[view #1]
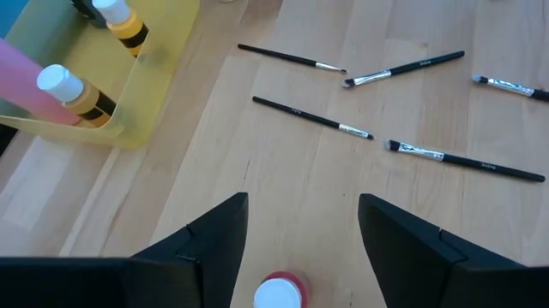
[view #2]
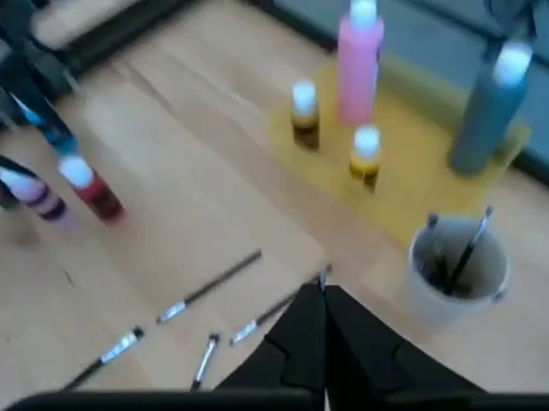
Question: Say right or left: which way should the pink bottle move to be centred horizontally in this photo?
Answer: left

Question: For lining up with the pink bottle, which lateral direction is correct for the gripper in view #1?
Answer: left

